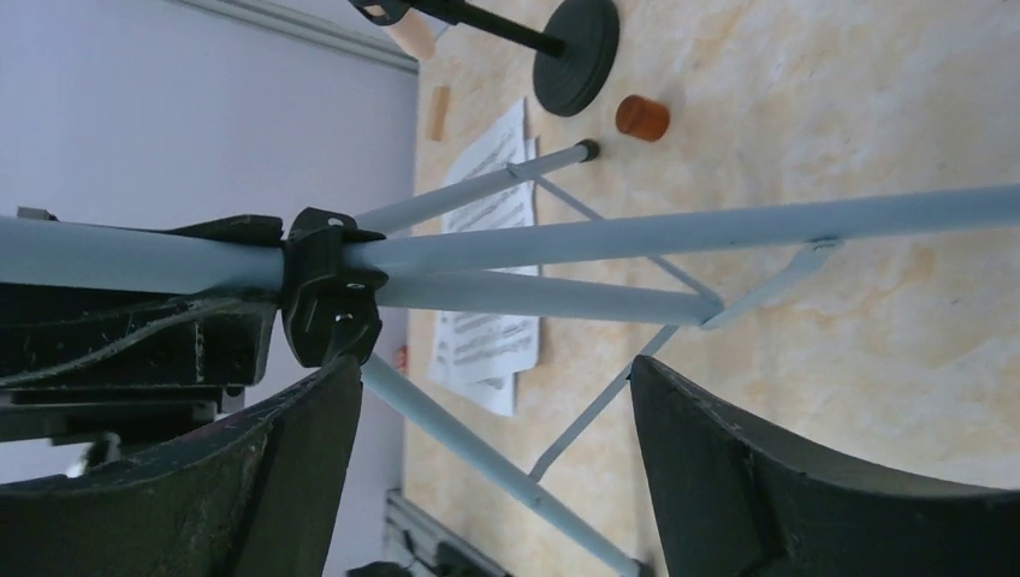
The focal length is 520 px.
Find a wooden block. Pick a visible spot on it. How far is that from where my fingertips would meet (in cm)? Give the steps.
Where the fingertips would meet: pixel (496, 363), depth ≈ 14.9 cm
Wooden block: pixel (440, 93), depth ≈ 75.3 cm
Ahead = object depth − fingertip depth = 75.3 − 14.9 = 60.4 cm
Right of the fingertips ≈ -9.7 cm
Down from the fingertips ≈ -30.9 cm
Straight-line distance = √(ahead² + right² + down²) = √(60.4² + (-9.7)² + (-30.9)²) = 68.5 cm
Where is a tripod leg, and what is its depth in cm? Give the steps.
Location: (504, 293)
Edge pixels: (548, 316), (550, 277)
Apparent span = √((550 − 548)² + (316 − 277)²) = 39 px
Actual span ≈ 1.8 cm
Depth = focal length × actual span / apparent span = 520 × 1.8 / 39 = 24.0 cm
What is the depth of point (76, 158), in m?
0.660
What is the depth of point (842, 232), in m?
0.153
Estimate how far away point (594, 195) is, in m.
0.461
